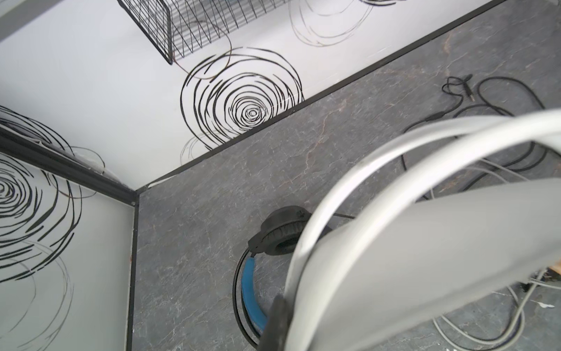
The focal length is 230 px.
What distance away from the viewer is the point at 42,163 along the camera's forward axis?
0.547 meters

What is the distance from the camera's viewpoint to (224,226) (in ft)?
1.781

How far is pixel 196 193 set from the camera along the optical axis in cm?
61.4

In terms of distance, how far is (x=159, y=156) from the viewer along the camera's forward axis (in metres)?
0.677

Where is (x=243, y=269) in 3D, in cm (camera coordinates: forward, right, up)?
(43.9, -6.6, -16.1)

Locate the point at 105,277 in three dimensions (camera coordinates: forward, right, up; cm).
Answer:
(58.1, -41.2, -22.5)

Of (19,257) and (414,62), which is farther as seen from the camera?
(414,62)

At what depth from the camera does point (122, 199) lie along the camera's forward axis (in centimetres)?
70.4

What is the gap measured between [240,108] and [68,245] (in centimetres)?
48.0

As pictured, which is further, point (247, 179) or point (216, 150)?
point (216, 150)

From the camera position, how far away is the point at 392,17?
533 millimetres

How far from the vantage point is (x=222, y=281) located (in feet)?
1.601

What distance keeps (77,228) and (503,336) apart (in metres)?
0.821

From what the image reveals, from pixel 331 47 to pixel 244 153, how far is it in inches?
12.82

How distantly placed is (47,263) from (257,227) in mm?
418

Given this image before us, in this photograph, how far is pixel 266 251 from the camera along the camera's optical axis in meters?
0.421

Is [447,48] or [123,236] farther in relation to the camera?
[123,236]

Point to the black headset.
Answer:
(282,236)
